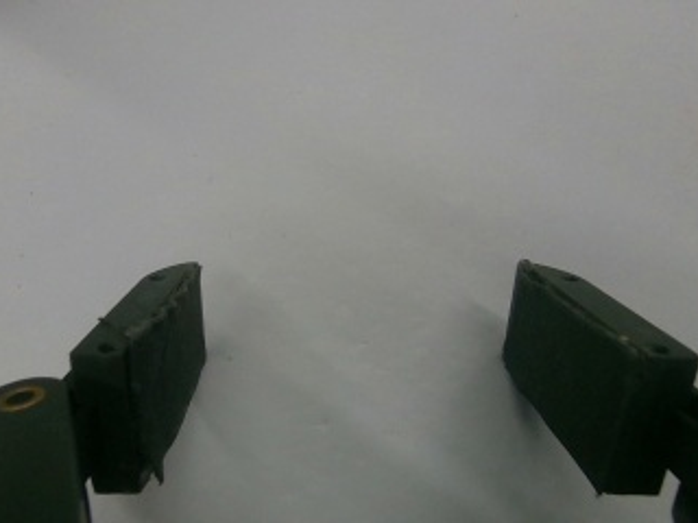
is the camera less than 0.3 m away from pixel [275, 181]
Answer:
Yes
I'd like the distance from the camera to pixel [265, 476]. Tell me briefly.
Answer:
Maybe 0.093 m.
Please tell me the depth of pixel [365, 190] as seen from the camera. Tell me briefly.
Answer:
Depth: 0.130 m.
